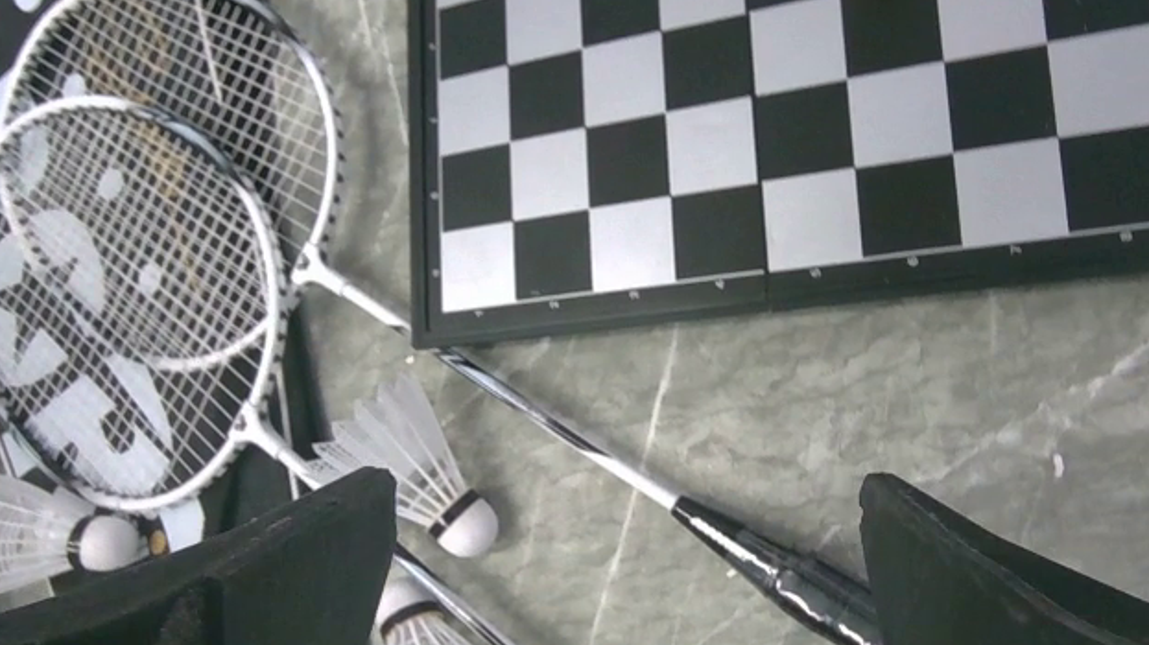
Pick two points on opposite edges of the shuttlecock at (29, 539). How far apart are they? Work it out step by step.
Real size ~ 5.2 cm
Endpoints: (16, 479), (38, 580)
Size in the image = sqrt((38 - 16)**2 + (580 - 479)**2) = 103 px
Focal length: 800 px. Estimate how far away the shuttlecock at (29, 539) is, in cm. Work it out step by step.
Depth = focal length * real size / size in the image = 800 * 5.2 / 103 = 40.4 cm
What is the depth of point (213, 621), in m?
0.087
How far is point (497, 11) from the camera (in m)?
0.357
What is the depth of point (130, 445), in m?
0.413
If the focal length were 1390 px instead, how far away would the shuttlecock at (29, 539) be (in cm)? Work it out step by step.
Depth = focal length * real size / size in the image = 1390 * 5.2 / 103 = 70.2 cm
